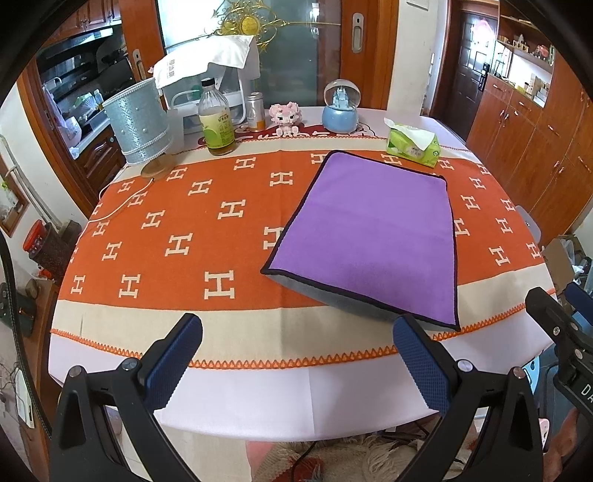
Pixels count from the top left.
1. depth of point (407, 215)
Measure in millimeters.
approx. 374 mm
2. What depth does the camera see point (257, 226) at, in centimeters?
approx. 37.5 cm
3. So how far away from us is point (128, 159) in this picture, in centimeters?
approx. 39.9 cm
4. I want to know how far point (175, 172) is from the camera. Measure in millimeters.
approx. 486 mm
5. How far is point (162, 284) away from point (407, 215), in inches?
approx. 17.0 in
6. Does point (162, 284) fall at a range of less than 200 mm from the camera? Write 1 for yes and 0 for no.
0
